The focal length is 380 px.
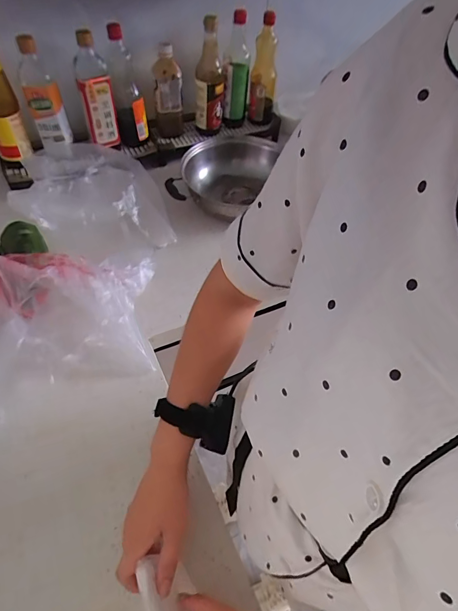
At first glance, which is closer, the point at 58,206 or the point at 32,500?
the point at 32,500

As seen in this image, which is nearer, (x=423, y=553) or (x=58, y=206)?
(x=423, y=553)

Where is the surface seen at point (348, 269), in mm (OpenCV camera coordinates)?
(69, -21, 220)

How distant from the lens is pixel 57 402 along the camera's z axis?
56.3 cm

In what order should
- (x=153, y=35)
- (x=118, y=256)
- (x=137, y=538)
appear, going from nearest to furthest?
(x=137, y=538) → (x=118, y=256) → (x=153, y=35)

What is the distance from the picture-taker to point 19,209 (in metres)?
0.666

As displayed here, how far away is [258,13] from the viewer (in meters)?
0.815

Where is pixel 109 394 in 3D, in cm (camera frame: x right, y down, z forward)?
(-18.4, 13.8, 58.2)

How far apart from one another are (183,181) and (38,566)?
685 mm

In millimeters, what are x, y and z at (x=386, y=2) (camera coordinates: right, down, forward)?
(475, -916, 1142)

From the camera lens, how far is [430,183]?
189 mm

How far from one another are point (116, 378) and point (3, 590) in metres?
0.280

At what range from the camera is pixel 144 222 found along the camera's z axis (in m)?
0.729

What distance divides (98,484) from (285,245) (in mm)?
420

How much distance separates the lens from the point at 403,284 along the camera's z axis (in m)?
0.195

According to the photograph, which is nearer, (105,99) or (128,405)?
(128,405)

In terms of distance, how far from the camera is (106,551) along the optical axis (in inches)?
18.10

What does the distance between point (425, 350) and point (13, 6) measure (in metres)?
0.763

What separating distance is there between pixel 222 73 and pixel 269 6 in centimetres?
18.0

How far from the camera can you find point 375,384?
196 millimetres

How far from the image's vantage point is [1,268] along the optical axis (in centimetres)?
59.5

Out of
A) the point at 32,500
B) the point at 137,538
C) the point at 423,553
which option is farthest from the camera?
the point at 32,500

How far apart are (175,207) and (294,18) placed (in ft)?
1.854
